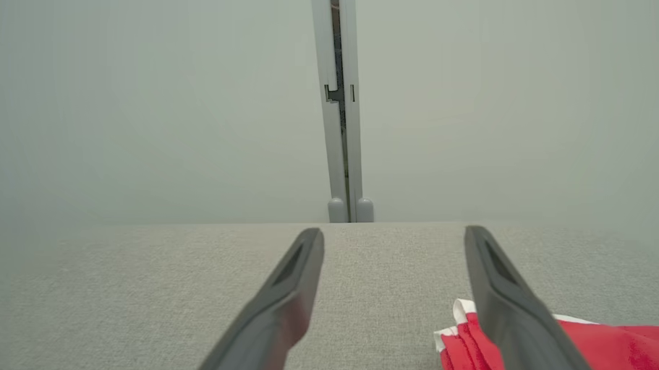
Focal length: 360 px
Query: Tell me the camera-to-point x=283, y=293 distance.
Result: 82mm.
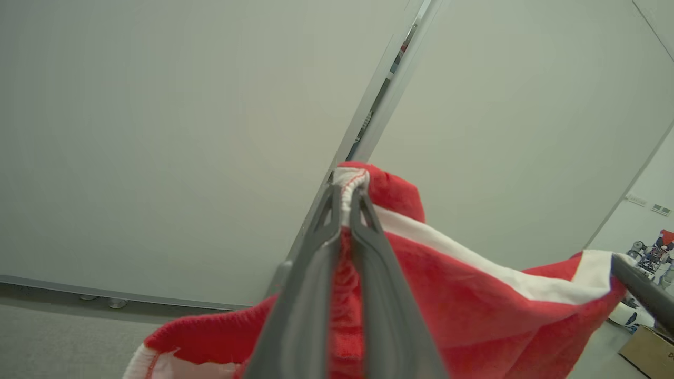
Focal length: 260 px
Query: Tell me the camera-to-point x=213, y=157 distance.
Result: 504mm.
